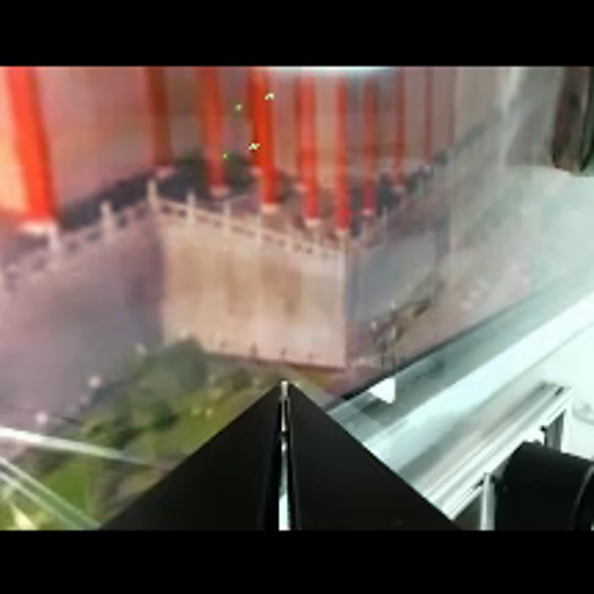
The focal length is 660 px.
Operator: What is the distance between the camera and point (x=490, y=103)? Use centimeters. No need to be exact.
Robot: 56 centimeters
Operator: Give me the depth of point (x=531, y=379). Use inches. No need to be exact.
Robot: 30 inches
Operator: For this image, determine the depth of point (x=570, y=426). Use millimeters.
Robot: 834 millimeters
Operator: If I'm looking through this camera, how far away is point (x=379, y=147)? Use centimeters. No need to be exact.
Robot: 45 centimeters
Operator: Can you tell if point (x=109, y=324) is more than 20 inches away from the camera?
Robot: no
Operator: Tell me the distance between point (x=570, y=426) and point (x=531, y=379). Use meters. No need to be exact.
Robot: 0.13 meters
